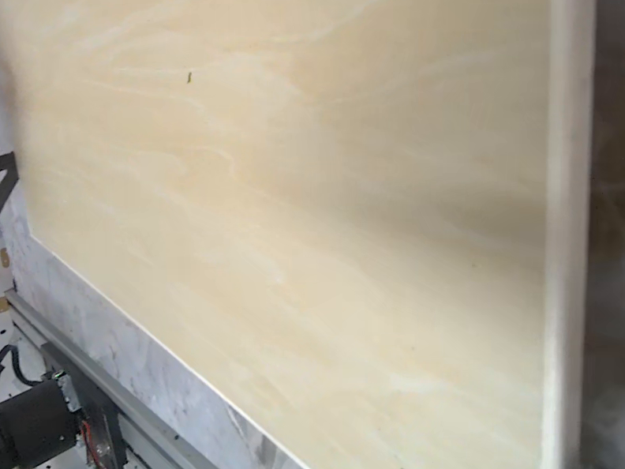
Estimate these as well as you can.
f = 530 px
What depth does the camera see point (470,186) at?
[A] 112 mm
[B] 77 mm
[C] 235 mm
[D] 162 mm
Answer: A
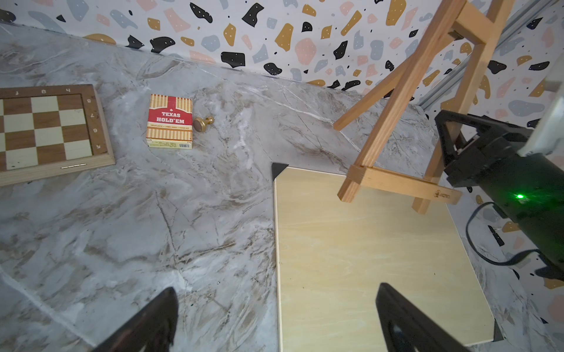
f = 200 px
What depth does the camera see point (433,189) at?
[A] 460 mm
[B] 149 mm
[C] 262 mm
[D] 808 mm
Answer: C
